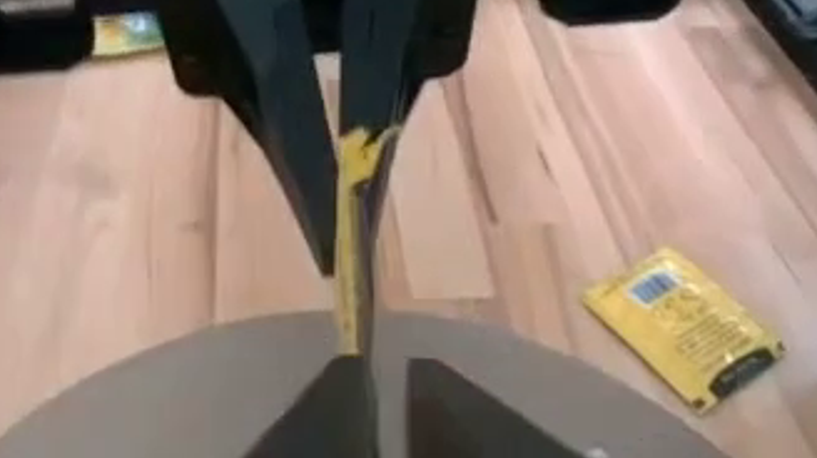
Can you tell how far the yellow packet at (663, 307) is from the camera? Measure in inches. about 15.1 inches
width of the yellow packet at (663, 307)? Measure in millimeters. about 72 millimeters
